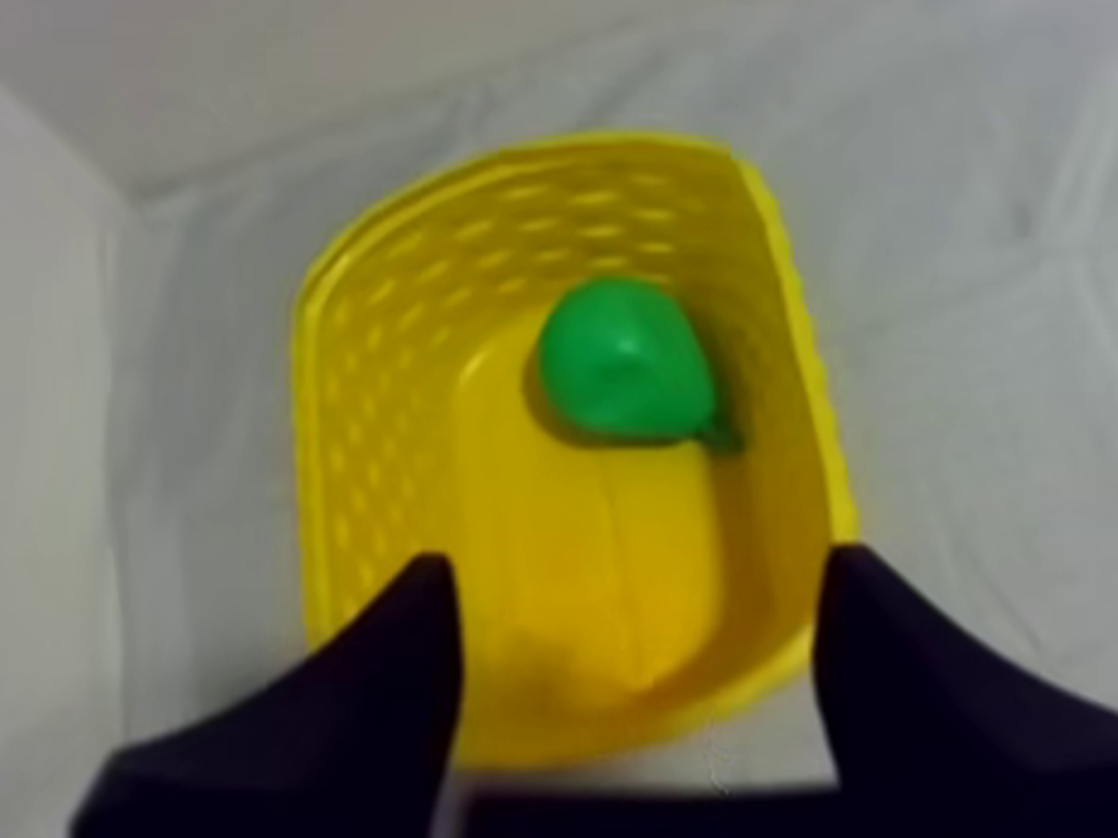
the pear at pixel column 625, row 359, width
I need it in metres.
0.075
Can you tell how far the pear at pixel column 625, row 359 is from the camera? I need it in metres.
0.398
